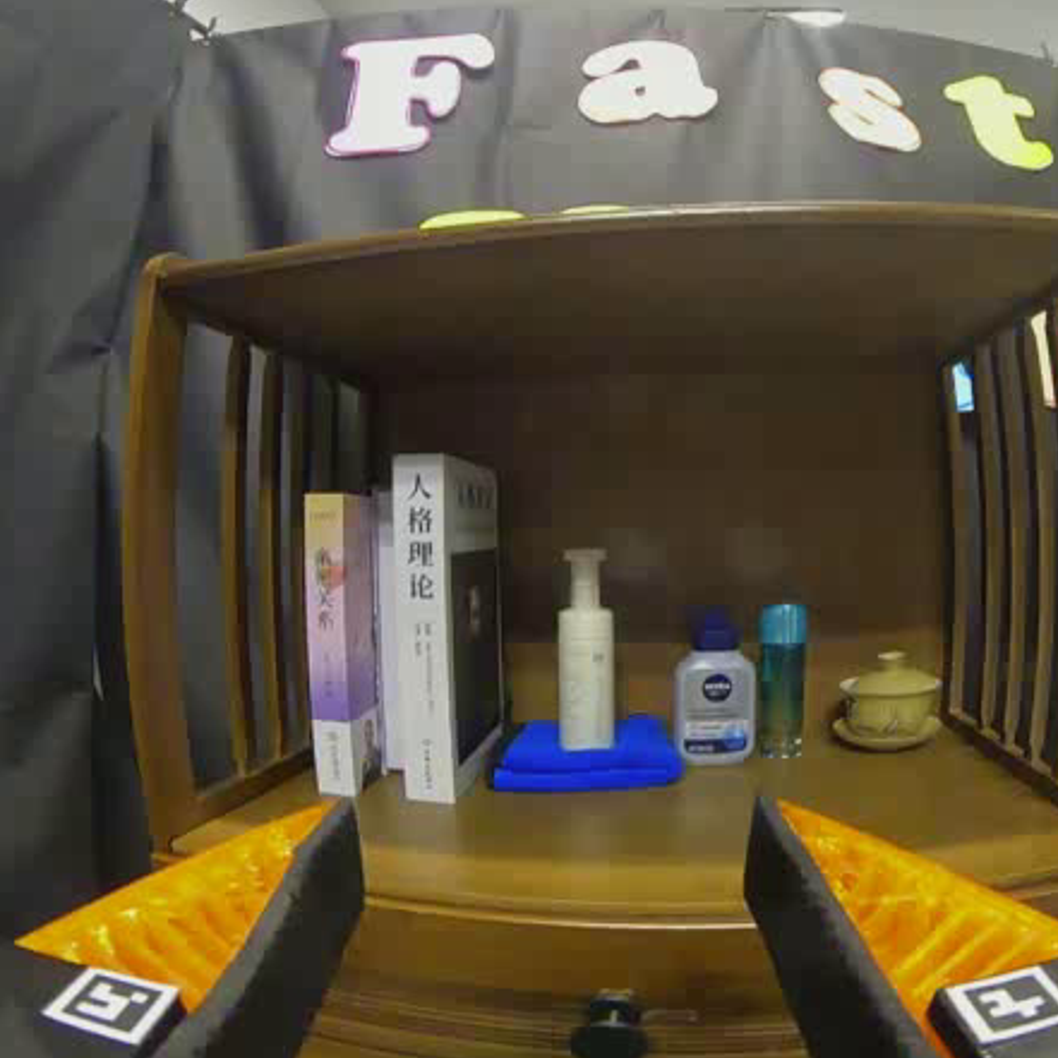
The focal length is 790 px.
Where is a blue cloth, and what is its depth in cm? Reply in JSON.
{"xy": [536, 766], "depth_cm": 52.4}
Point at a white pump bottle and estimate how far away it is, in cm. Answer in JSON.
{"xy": [588, 622], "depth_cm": 59.2}
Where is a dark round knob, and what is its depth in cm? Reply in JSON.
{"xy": [610, 1042], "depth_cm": 29.7}
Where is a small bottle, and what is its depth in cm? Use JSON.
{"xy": [716, 677], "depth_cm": 56.9}
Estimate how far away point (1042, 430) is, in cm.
46.4
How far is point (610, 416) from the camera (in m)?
0.710
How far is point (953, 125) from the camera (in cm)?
124.8
